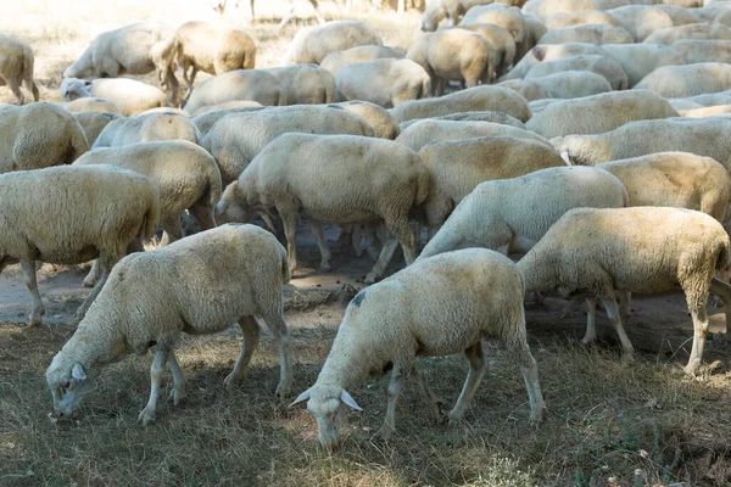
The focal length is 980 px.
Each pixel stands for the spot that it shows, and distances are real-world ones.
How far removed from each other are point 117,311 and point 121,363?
112 centimetres

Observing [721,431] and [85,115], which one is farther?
[85,115]

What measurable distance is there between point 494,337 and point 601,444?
88cm

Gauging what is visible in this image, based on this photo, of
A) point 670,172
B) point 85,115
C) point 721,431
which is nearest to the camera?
point 721,431

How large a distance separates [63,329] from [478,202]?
342 centimetres

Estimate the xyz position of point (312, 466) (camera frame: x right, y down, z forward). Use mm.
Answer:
(-285, 1201, 5250)

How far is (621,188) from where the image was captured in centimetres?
772

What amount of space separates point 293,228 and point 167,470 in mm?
4119

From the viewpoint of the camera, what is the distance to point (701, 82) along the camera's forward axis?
14.0 metres

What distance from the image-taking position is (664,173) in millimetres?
8008

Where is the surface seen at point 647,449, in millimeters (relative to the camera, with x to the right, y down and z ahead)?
(1547, 1133, 5363)

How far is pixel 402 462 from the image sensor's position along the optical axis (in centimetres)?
531

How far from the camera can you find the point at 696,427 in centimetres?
553

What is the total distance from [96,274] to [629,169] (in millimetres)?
4874

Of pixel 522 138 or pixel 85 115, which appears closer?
pixel 522 138

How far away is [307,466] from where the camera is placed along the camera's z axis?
5258mm

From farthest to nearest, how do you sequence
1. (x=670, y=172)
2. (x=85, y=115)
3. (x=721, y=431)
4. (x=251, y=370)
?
(x=85, y=115), (x=670, y=172), (x=251, y=370), (x=721, y=431)

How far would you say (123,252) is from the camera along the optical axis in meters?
7.57

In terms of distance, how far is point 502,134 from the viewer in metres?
9.50

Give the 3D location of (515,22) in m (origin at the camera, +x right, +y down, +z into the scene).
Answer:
(2.92, -4.29, 18.97)

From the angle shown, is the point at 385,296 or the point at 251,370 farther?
the point at 251,370

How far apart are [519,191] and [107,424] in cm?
359

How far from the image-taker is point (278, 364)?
6.88 meters
